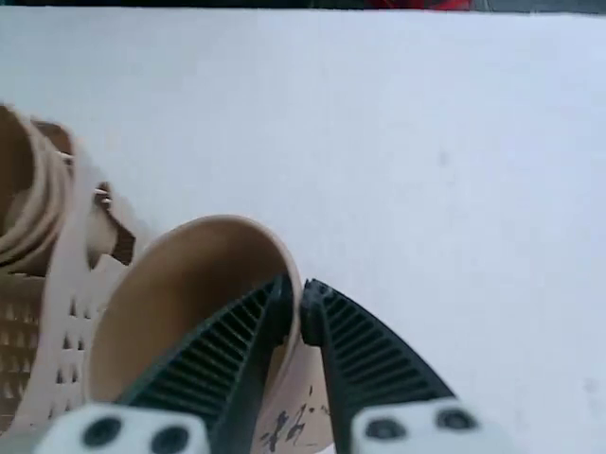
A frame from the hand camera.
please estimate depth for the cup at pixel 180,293 That's 18.4 cm.
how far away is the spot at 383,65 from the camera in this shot Roughly 42.2 cm from the viewpoint.
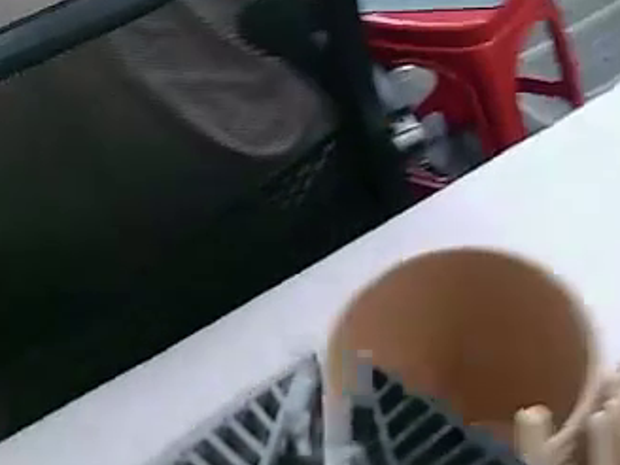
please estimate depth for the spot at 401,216 That's 57.6 cm.
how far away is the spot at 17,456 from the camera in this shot Roughly 53.8 cm from the viewpoint.
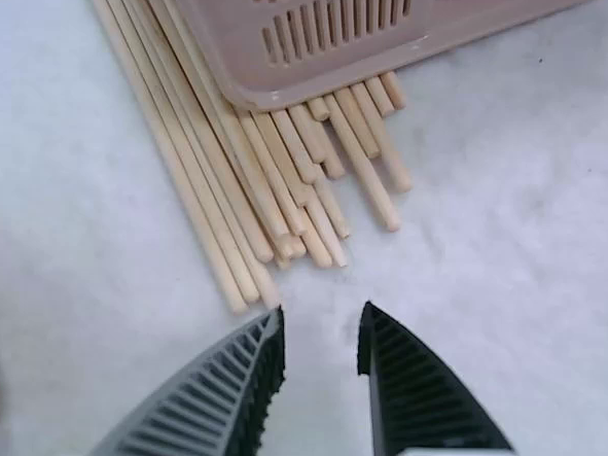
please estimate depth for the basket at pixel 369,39 That's 16.5 cm.
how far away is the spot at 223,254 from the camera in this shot Roughly 15.3 cm from the viewpoint.
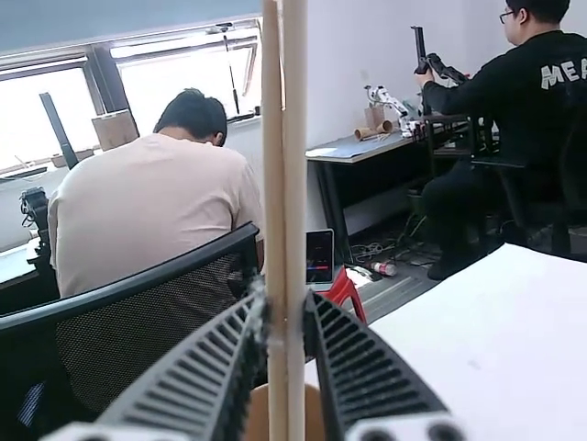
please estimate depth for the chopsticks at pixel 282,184 That's 12.2 cm.
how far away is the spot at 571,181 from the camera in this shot Roughly 151.6 cm from the viewpoint.
